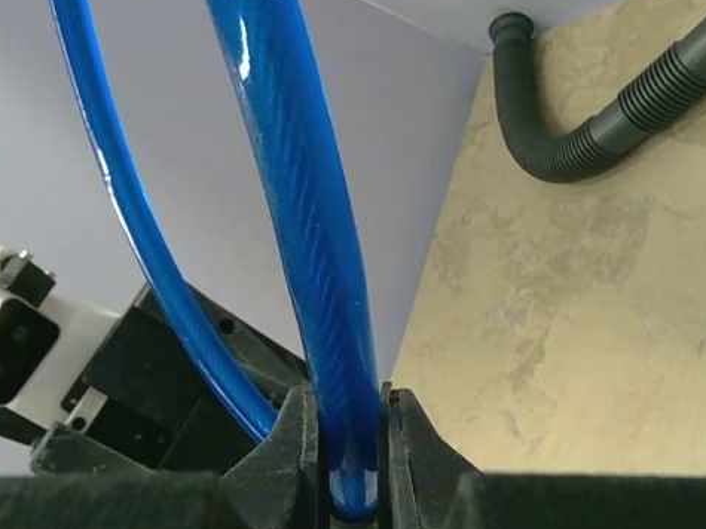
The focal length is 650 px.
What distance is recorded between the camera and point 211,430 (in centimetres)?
29.7

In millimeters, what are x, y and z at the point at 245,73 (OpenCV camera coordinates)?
(-15, -27, 89)

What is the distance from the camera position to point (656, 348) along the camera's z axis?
0.482 meters

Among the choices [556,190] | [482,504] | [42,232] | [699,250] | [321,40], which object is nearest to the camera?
[482,504]

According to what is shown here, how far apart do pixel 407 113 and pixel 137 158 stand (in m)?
0.369

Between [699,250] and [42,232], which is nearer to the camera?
[699,250]

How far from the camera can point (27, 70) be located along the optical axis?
2.507 ft

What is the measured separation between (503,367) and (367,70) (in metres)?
0.457

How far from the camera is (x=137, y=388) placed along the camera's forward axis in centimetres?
28.9

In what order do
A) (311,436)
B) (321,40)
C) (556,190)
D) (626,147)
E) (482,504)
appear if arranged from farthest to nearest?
(321,40)
(556,190)
(626,147)
(311,436)
(482,504)

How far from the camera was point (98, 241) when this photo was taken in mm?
799

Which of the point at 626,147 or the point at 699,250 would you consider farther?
the point at 626,147

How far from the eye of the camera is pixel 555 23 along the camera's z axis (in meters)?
0.765

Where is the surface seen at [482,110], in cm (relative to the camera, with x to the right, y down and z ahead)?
(17.6, -20.9, 86.6)

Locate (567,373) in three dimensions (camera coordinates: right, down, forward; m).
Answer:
(0.189, 0.096, 0.566)

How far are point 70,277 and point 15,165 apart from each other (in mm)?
146

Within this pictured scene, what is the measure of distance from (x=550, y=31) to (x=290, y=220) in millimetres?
759

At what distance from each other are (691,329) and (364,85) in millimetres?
567

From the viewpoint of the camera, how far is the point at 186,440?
0.293 meters

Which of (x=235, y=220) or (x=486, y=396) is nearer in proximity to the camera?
(x=486, y=396)

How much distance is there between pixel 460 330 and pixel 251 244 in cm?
29.4

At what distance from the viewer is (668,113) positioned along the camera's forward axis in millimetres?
508

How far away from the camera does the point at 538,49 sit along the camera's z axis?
0.773m
